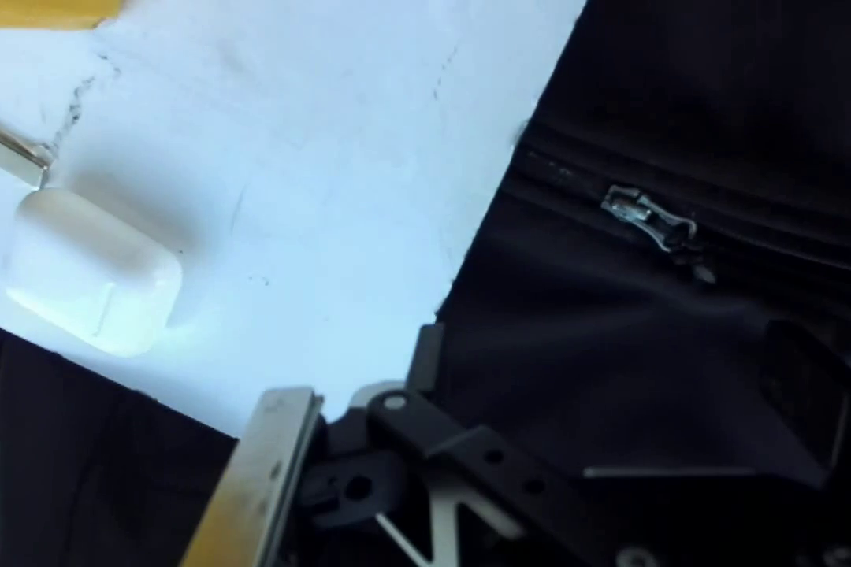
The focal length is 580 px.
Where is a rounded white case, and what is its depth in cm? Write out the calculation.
Pixel: (95, 271)
Opposite edges: (56, 325), (118, 219)
Size in the image = √((118 - 56)² + (325 - 219)²) = 123 px
Physical size ≈ 3.9 cm
Distance = focal length · physical size / size in the image = 580 · 3.9 / 123 = 18.4 cm
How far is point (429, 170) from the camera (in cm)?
17.1
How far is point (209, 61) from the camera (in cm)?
16.8
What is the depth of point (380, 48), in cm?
16.0
